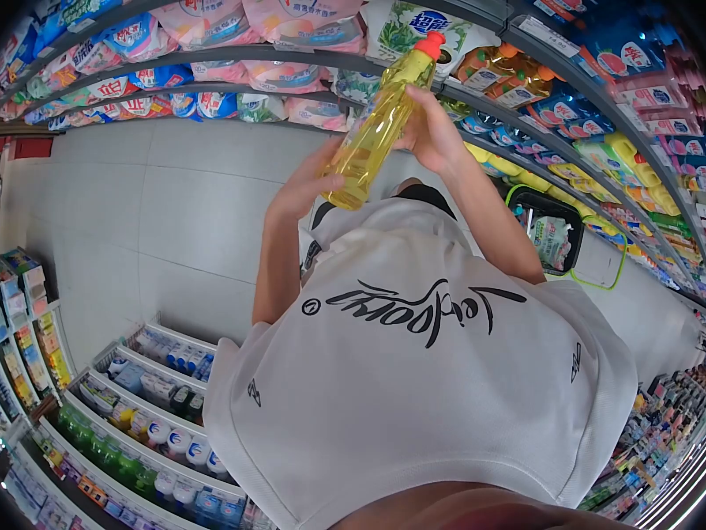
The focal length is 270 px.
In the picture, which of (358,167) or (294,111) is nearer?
(358,167)

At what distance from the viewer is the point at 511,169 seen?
1.07m

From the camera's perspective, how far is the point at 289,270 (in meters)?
0.42

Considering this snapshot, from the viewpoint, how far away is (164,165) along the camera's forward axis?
138.3cm

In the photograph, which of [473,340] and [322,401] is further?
[473,340]

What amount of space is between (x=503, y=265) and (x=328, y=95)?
847 millimetres

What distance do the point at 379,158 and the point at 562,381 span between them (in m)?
0.30

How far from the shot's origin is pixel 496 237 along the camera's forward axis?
0.35 m

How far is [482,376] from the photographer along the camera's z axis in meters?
0.16

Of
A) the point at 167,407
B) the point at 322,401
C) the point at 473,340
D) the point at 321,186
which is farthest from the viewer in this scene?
the point at 167,407

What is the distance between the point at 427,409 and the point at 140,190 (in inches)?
80.87

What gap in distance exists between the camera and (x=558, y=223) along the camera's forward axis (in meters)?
1.11

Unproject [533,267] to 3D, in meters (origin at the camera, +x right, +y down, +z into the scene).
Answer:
(0.277, 0.003, 0.349)

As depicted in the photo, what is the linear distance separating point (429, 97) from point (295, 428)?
345 mm

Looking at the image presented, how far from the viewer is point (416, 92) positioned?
254 millimetres

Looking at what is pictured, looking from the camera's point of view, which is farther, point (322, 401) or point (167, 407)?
point (167, 407)

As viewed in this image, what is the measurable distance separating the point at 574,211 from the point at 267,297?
56.52 inches

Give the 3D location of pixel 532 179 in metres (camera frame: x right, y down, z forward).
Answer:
(0.870, -0.421, 1.062)

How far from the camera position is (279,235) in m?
0.38

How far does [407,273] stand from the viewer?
0.974 ft

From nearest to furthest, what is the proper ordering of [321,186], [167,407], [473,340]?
[473,340] < [321,186] < [167,407]

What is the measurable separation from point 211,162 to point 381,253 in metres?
1.53

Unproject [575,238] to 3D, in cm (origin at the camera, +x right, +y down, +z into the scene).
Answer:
(116.6, -14.5, 106.1)
